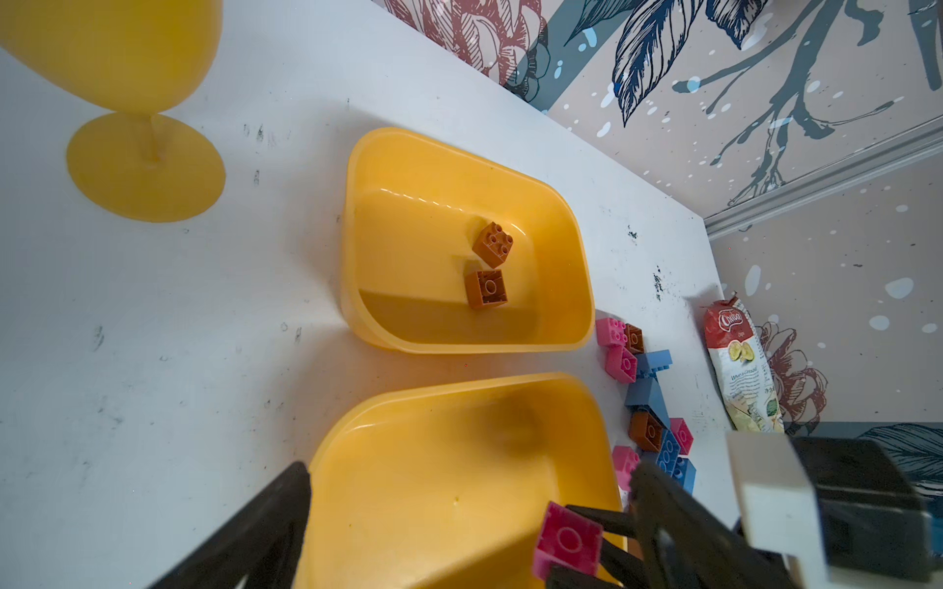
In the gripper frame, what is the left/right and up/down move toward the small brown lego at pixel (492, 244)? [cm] right: 2.4 and down: 2.6
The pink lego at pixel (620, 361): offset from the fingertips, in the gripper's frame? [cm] right: 18.7, down: 17.2 and forward: 26.4
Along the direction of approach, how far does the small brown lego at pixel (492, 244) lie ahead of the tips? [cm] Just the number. 25.4
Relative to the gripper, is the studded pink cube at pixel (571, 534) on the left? Nope.
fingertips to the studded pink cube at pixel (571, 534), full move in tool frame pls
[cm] right: 5.7, down: 11.0 and forward: 4.4
